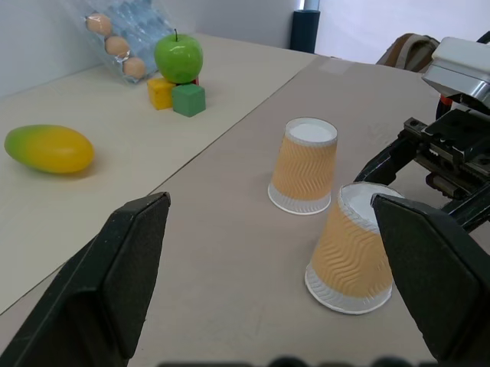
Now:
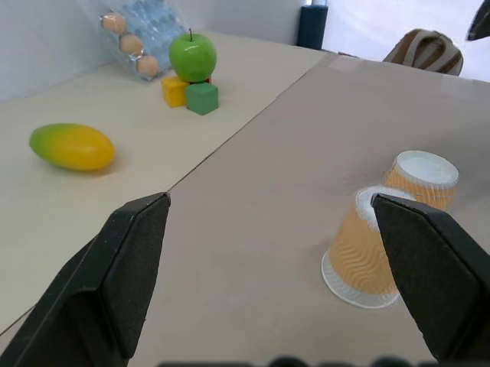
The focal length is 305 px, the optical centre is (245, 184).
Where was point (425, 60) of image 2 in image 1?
[417, 63]
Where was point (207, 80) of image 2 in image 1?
[194, 81]
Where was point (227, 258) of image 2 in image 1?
[207, 262]
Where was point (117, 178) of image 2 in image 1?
[97, 180]
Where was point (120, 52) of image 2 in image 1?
[106, 54]
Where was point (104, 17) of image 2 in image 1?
[88, 18]
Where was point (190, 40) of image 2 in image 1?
[175, 40]
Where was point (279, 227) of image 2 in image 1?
[263, 229]
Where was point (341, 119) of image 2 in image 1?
[329, 120]
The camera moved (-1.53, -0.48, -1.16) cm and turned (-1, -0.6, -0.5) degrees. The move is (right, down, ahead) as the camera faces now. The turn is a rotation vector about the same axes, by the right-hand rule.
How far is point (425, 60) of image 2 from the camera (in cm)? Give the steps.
In image 1: (417, 63)
Lens distortion: small
Without the rotation = (417, 63) rotated by (1, 0.6, 0.5) degrees = (424, 58)
Parallax in y = 58 - 60 = -2 px, too small to triangulate
Estimated depth ≈ 120.3 cm
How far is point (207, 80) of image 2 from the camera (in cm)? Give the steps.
In image 1: (194, 81)
Lens distortion: small
Without the rotation = (194, 81) rotated by (1, 0.6, 0.5) degrees = (198, 75)
Parallax in x = 198 - 207 = -9 px, too small to triangulate
Estimated depth ≈ 54.5 cm
